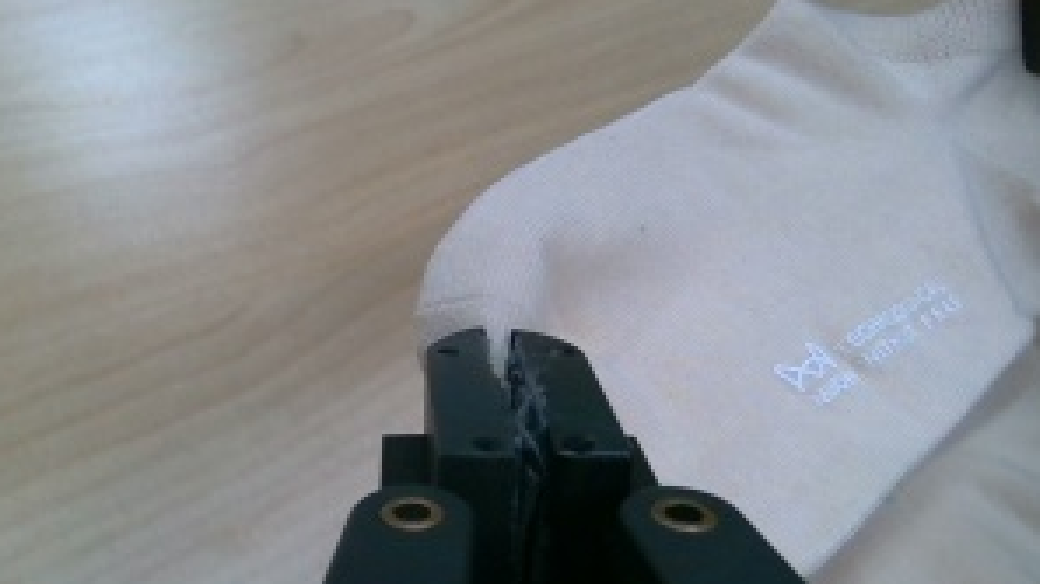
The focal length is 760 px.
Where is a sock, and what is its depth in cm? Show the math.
Position in the image: (796, 246)
Opposite edges: (660, 102), (975, 404)
Apparent size = sqrt((975 - 660)^2 + (404 - 102)^2) = 436 px
True size ≈ 7.8 cm
Depth = focal length * true size / apparent size = 760 * 7.8 / 436 = 13.6 cm
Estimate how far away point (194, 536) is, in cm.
15.6
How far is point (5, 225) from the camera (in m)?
0.192
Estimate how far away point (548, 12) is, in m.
0.282
